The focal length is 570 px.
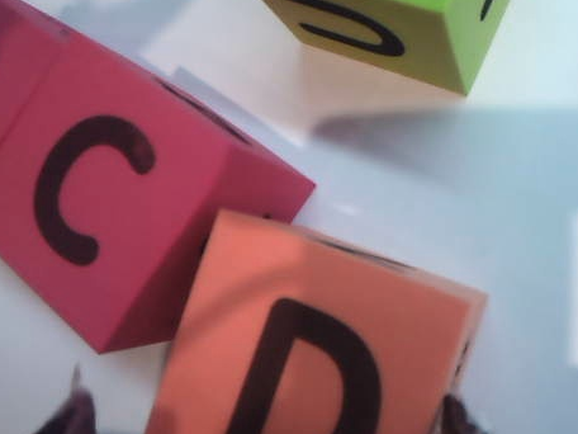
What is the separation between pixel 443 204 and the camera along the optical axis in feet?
0.477

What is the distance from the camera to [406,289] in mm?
97

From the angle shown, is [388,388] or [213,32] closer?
[388,388]

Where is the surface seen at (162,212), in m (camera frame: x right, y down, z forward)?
(-0.025, -0.001, 0.116)

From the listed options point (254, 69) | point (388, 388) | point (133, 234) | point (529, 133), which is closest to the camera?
point (388, 388)

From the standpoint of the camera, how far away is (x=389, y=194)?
15.1 cm

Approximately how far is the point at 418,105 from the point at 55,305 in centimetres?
9.9

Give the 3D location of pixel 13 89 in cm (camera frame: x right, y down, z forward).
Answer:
(-6.2, -2.9, 13.3)

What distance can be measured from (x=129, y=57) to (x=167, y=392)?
0.115 meters

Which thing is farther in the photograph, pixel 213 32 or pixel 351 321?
pixel 213 32

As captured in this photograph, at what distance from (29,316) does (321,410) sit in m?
0.123

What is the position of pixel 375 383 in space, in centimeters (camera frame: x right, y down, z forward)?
(1.5, 2.8, 9.7)

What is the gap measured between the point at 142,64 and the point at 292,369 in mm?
119

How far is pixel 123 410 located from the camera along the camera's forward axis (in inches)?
6.80

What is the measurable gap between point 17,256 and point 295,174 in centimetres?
6.5

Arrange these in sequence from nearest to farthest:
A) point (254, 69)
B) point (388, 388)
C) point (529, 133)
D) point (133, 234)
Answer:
1. point (388, 388)
2. point (133, 234)
3. point (529, 133)
4. point (254, 69)

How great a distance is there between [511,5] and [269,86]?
0.226 feet

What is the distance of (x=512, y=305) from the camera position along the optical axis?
0.138 meters

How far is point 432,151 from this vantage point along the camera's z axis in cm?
14.8

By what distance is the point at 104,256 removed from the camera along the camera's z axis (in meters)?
0.120

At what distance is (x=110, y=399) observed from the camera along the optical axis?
0.175 meters

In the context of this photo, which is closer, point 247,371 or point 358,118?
point 247,371

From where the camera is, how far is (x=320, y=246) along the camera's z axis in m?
0.103
